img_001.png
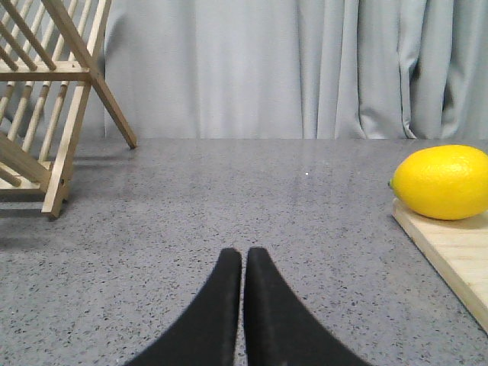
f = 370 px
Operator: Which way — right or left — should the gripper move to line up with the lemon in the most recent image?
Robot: right
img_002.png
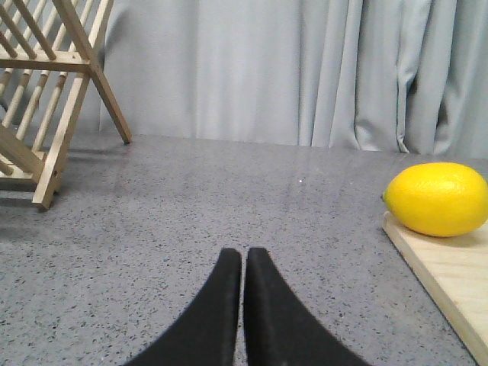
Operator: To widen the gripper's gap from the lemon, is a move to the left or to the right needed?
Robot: left
